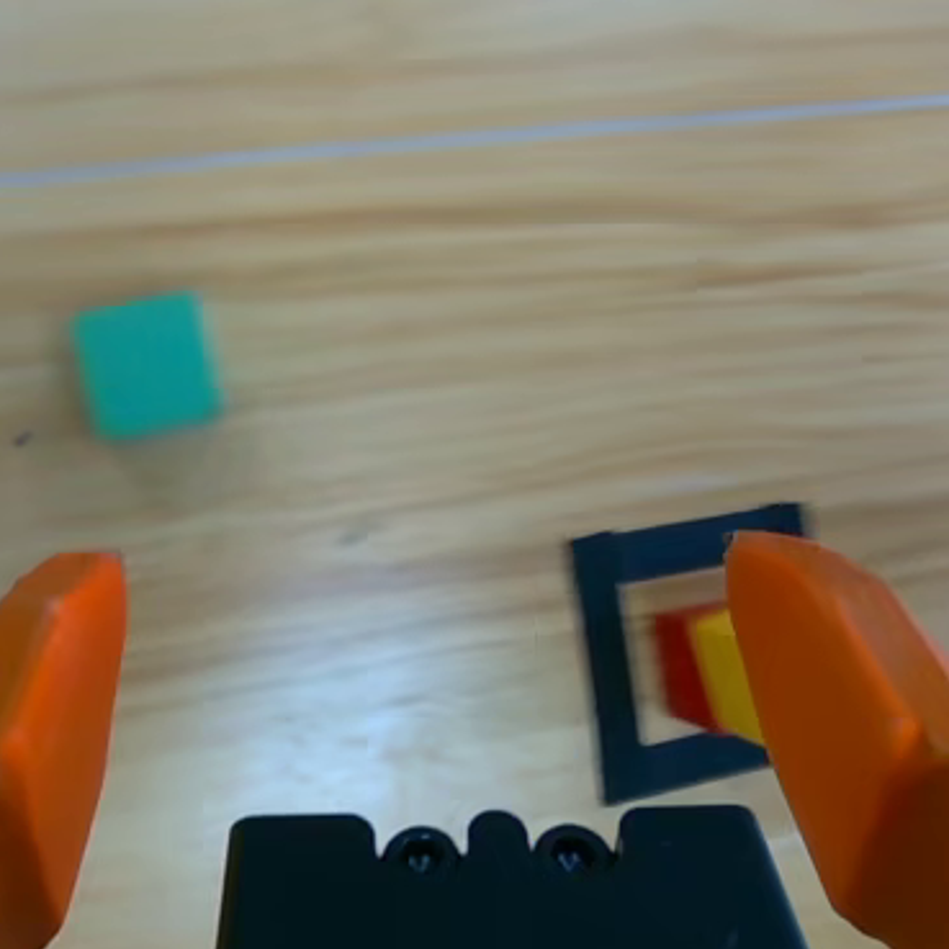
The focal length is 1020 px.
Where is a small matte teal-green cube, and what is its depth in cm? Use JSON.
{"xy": [142, 363], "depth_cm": 31.5}
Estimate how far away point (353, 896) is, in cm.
7.5
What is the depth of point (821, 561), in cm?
11.8
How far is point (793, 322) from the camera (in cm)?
40.0
